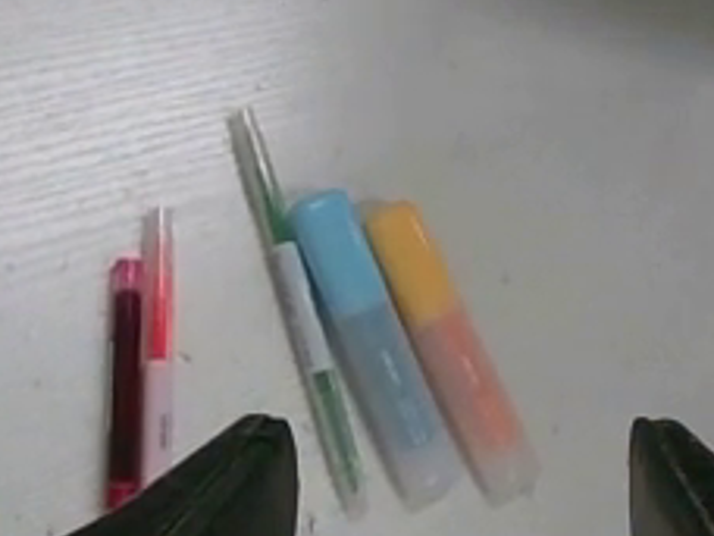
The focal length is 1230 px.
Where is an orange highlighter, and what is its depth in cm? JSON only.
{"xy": [446, 346], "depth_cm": 46.0}
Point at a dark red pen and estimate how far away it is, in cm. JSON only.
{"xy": [123, 377], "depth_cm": 40.6}
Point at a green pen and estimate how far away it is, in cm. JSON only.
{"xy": [295, 302], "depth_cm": 44.1}
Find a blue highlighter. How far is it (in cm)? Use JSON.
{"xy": [367, 346], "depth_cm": 44.5}
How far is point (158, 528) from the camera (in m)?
0.105
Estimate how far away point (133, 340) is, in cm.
41.0
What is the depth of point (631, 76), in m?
0.545
